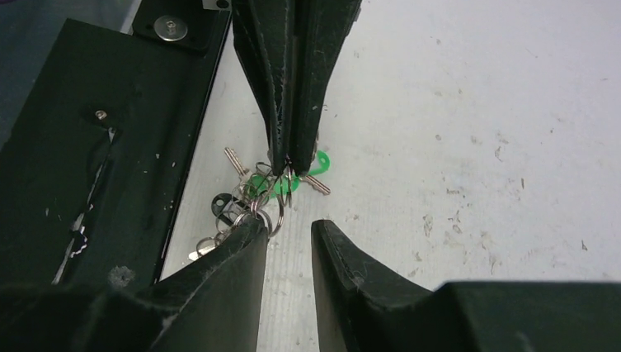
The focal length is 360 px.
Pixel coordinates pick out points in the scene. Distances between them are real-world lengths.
point 46,2 / point 429,205 distance: 40.3 cm.
point 280,91 / point 141,69 distance: 23.3 cm.
point 40,232 / point 8,183 distance: 4.6 cm.
point 170,294 range from camera: 7.1 cm.
farther item, point 8,183 vs point 280,91: Point 8,183.
point 40,232 depth: 24.7 cm.
range to point 429,205: 35.5 cm.
camera-to-point 141,69 distance: 31.6 cm.
